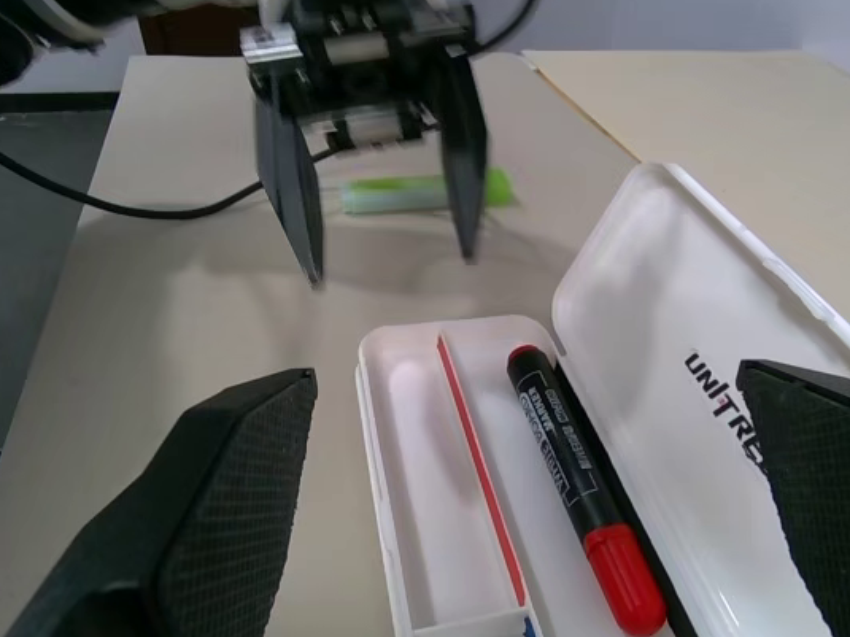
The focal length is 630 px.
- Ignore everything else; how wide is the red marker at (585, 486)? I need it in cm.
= 1.6
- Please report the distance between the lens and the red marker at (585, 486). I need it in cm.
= 22.0
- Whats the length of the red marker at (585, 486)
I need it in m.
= 0.124
